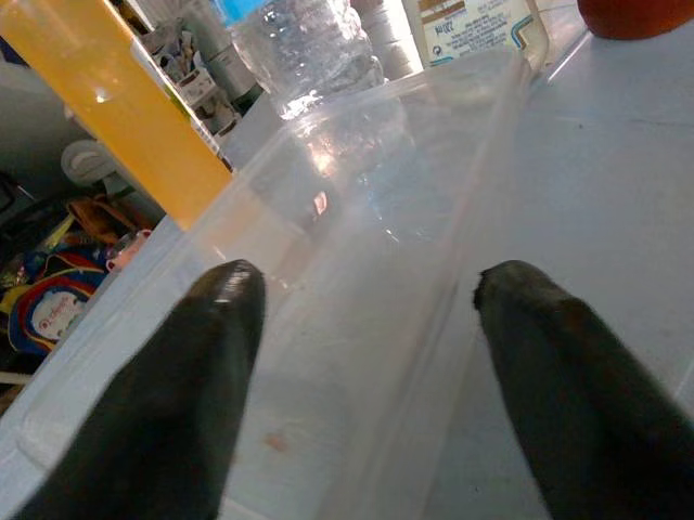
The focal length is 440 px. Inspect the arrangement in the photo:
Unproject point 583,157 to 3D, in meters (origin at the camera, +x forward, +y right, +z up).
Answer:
(0.153, 0.083, 0.034)

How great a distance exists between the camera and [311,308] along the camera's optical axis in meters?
0.164

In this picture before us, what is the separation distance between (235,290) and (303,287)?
0.092 meters

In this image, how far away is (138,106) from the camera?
0.232 metres

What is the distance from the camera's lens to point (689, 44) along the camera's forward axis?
0.173m

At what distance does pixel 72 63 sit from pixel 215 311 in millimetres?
209

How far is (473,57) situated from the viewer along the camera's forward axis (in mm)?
202

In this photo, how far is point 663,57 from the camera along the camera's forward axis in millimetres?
174

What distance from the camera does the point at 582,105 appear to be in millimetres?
175

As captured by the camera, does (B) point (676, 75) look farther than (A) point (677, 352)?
Yes

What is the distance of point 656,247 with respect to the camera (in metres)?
0.115

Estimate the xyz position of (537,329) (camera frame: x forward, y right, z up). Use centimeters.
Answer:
(7.2, 3.2, -1.3)

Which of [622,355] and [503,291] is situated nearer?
[622,355]

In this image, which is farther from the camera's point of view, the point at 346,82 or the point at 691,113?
the point at 346,82

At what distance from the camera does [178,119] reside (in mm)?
241

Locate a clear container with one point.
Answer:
(358, 325)

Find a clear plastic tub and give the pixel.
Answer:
(358, 228)
